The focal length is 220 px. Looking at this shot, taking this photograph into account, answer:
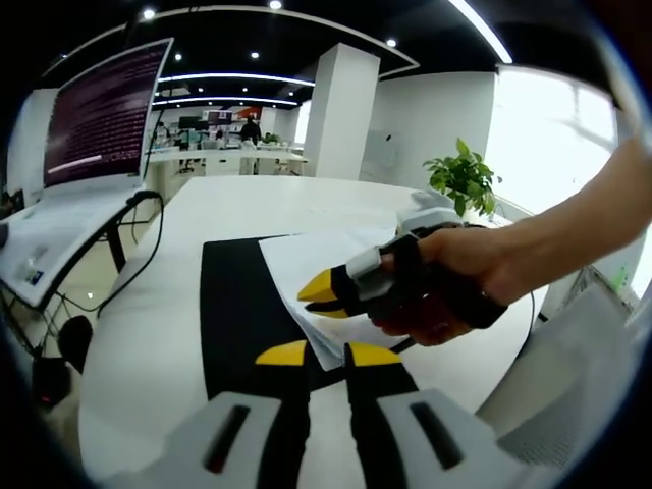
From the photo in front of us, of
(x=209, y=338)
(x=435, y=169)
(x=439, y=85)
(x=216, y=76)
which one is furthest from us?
(x=216, y=76)

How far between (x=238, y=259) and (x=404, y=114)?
3730 mm

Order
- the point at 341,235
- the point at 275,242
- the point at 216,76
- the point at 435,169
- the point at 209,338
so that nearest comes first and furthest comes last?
the point at 209,338, the point at 275,242, the point at 341,235, the point at 435,169, the point at 216,76

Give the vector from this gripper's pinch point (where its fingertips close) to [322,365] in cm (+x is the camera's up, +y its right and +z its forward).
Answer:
(-6.5, -1.0, 7.9)

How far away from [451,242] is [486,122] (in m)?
2.923

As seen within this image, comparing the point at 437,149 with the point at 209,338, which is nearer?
the point at 209,338

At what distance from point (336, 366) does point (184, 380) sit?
158mm

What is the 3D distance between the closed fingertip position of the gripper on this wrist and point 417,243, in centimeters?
11.2

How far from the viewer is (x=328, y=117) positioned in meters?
2.573

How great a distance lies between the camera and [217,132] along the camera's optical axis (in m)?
3.686

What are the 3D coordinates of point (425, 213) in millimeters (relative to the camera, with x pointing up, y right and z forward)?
(31, 96, 197)

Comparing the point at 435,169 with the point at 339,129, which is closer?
the point at 435,169

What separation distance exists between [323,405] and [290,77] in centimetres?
569.3

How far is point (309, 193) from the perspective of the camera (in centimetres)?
82.0

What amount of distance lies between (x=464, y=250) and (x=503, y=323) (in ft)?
0.917

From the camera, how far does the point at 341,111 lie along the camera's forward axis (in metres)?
2.594

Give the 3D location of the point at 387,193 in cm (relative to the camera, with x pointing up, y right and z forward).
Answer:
(27.4, 31.6, 109.3)

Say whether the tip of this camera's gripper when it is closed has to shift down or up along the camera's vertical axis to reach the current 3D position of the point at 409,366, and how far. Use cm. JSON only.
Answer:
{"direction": "down", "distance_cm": 7.9}

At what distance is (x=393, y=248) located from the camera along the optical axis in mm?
185

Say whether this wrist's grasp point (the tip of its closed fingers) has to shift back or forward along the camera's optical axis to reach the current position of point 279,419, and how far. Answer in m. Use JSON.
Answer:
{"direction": "back", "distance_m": 0.065}

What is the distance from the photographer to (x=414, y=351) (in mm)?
221

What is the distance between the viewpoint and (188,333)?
193 mm

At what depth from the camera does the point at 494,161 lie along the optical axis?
1.843 meters

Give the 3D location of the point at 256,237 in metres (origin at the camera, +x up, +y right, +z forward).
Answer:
(0.014, -0.148, 0.424)

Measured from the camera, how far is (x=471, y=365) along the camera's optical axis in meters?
0.198

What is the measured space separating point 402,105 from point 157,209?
419.6 cm
